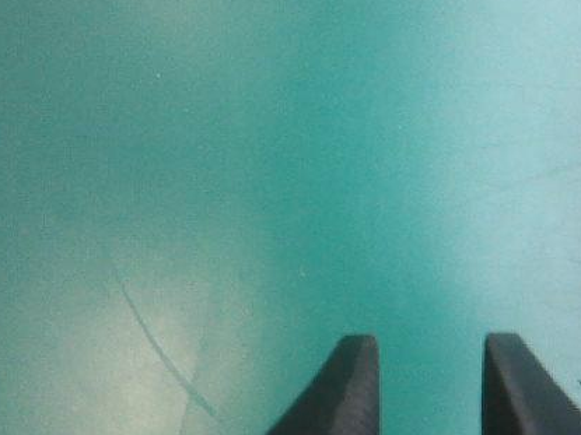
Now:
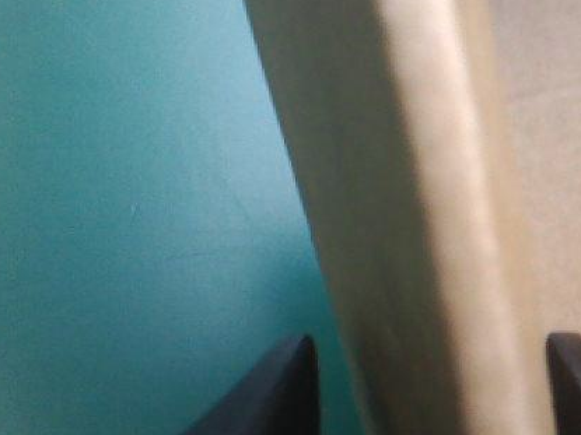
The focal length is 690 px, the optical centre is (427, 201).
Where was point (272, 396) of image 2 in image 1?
on the gripper
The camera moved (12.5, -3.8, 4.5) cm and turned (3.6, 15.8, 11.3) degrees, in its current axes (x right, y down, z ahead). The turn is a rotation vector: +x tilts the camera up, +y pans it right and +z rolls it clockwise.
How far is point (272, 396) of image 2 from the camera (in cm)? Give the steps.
Same point in image 1: it moves with the camera, so can't triangulate
Estimated depth ≈ 9.3 cm
